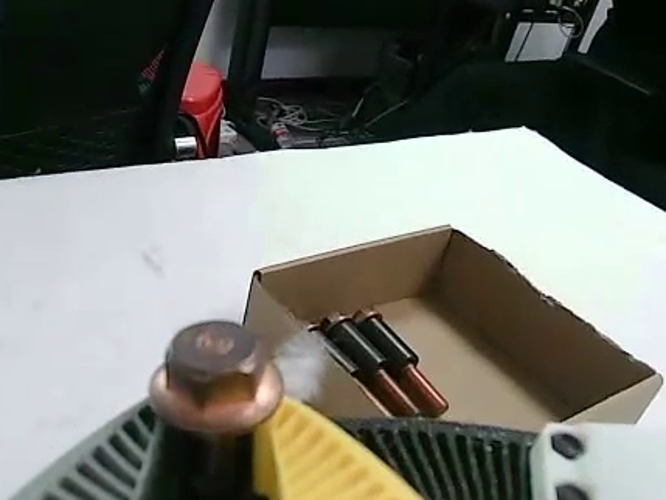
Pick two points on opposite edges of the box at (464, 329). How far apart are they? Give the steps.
Actual span ≈ 18.5 cm
Endpoints: (299, 261), (647, 406)
Span in the image = √((647 − 299)² + (406 − 261)²) = 377 px
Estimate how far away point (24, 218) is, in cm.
44.8
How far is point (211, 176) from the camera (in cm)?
53.5
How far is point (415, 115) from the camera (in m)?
1.815
